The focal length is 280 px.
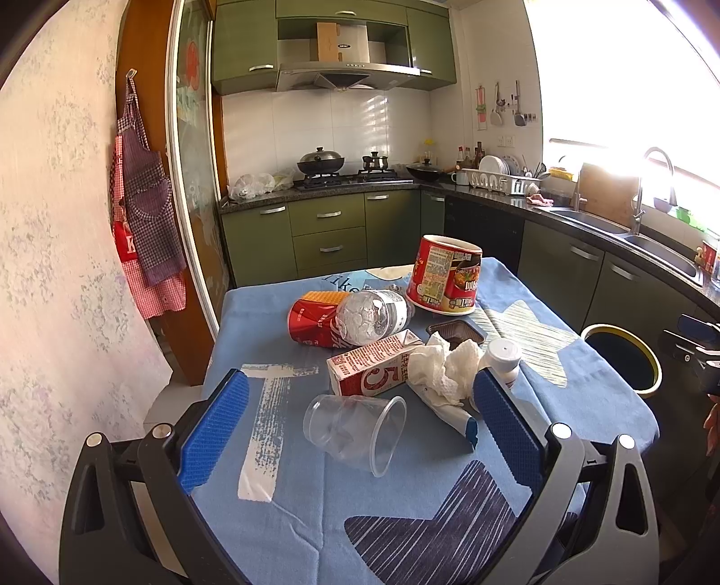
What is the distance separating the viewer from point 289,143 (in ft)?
5.80

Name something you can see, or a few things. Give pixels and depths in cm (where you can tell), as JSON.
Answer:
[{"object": "red milk carton", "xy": [373, 369], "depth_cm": 29.6}, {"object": "apron", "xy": [143, 201], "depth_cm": 75.0}, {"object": "clear plastic cup", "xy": [355, 432]}, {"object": "blue cloth", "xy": [278, 315], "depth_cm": 48.0}, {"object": "red can", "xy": [310, 321], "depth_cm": 38.0}, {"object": "plastic bottle", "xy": [373, 310], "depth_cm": 32.2}]

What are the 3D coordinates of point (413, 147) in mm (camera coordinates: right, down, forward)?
(470, -1250, 2047)

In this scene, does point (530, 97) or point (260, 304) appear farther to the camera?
point (530, 97)

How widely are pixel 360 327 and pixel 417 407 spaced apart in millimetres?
115

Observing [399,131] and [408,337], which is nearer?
[408,337]

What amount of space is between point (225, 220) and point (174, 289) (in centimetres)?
62.3

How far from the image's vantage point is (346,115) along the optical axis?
5.881ft

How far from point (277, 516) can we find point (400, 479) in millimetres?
121

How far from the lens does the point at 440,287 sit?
0.42m

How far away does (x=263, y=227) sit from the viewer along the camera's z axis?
1504 mm

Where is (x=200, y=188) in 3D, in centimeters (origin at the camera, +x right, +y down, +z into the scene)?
(-75.4, -52.4, 110.4)

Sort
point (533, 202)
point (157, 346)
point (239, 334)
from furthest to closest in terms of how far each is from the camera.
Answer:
point (533, 202) → point (157, 346) → point (239, 334)

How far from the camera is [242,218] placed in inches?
56.68

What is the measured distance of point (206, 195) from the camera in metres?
1.21

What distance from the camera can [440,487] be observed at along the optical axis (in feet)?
0.68

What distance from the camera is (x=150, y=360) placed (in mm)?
853

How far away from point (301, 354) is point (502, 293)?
0.41 meters
